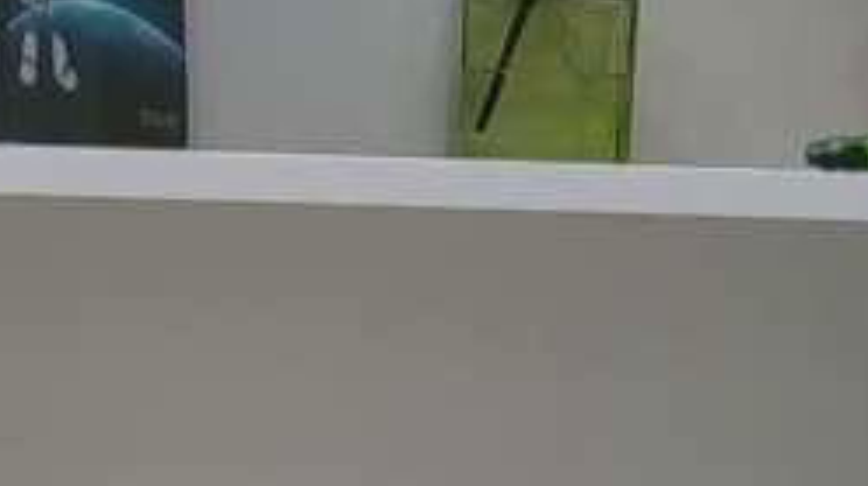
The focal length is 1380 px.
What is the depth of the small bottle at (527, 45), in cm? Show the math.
Physical span ≈ 8.8 cm
Endpoints: (463, 43), (634, 50)
Apparent span = √((634 − 463)² + (50 − 43)²) = 171 px
Distance = focal length × physical span ÷ apparent span = 1380 × 8.8 ÷ 171 = 71.0 cm
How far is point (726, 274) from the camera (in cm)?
76.1
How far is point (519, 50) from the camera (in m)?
0.708
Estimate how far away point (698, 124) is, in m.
0.754
